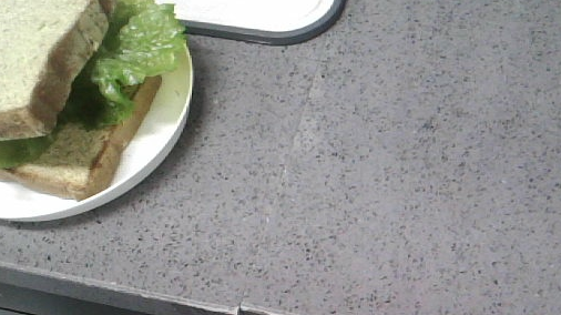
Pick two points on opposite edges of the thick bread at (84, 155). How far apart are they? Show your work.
Real size: about 4.8 cm
Opposite edges: (68, 124), (103, 189)
Size in the image = sqrt((103 - 68)^2 + (189 - 124)^2) = 74 px
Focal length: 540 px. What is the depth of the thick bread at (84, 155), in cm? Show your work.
Distance from the camera = focal length * real size / size in the image = 540 * 4.8 / 74 = 35.0 cm
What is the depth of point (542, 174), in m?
0.332
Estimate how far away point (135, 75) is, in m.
0.318
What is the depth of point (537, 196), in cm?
32.5
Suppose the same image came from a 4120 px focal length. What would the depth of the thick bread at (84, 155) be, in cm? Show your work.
Distance from the camera = focal length * real size / size in the image = 4120 * 4.8 / 74 = 267.2 cm
